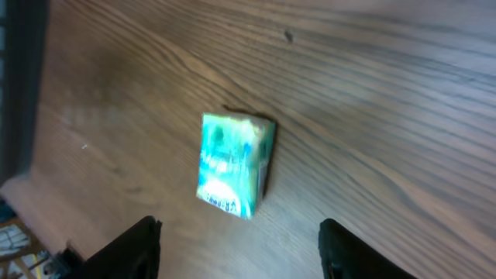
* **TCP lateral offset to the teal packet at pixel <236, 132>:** 0.7 cm to the left.
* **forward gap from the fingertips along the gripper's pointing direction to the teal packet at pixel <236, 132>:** 9.4 cm.
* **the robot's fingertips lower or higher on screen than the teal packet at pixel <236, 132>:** Lower.
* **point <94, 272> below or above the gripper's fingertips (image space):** Below.
